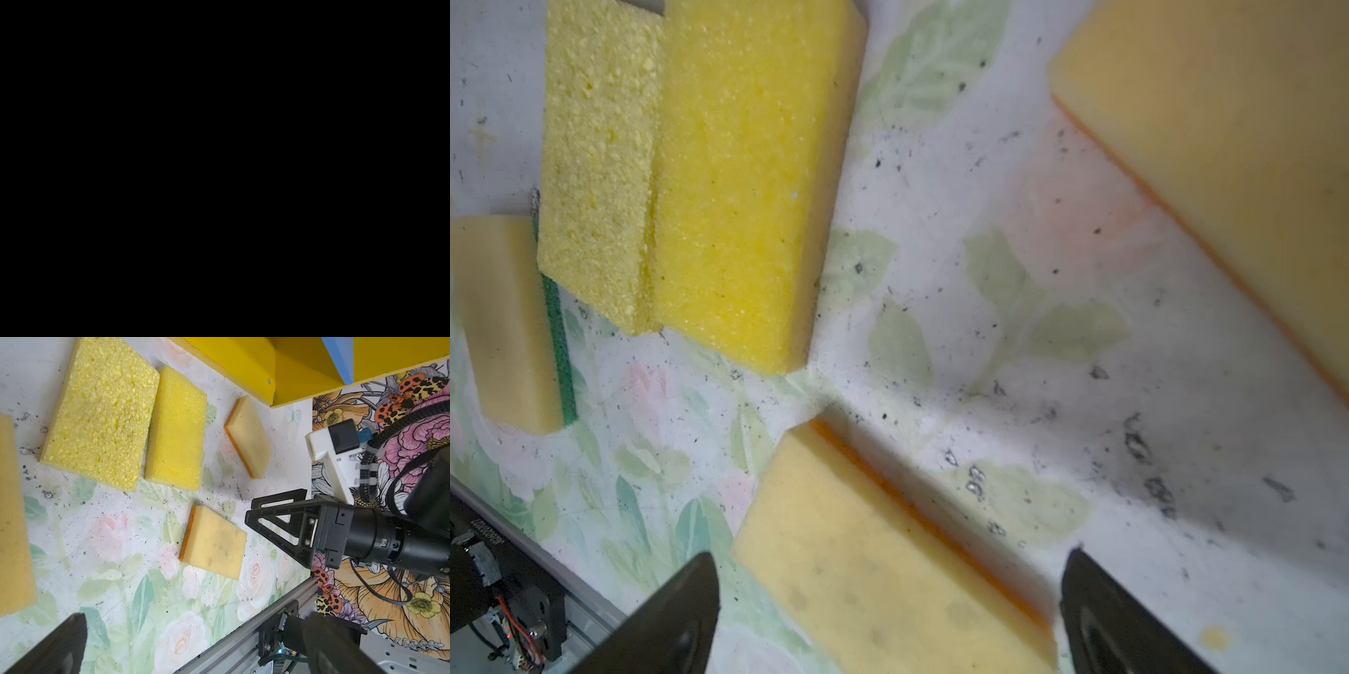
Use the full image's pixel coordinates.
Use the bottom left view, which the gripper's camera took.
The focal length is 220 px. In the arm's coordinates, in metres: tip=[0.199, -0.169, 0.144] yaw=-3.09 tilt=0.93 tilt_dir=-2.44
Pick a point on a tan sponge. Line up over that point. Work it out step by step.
Tan sponge: at (249, 435)
Spot straight below the gripper: (74, 571)
Error right in the picture ~ 0.251 m
Error up in the picture ~ 0.160 m
Picture right, in the arm's axes = (cos(yaw), sin(yaw)) = (cos(-3.09), sin(-3.09)) = (-0.999, -0.052)
Picture up, in the arm's axes = (-sin(yaw), cos(yaw)) = (0.052, -0.999)
Move = error right * picture right + error up * picture up = 0.251 * (-0.999, -0.052) + 0.160 * (0.052, -0.999) = (-0.242, -0.173) m
Target = tip + move = (0.199, -0.169) + (-0.242, -0.173) = (-0.043, -0.342) m
Distance to move = sqrt((-0.242)**2 + (-0.173)**2) = 0.297 m
Already lined up (within 0.02 m)? 0.297 >= 0.02, so no
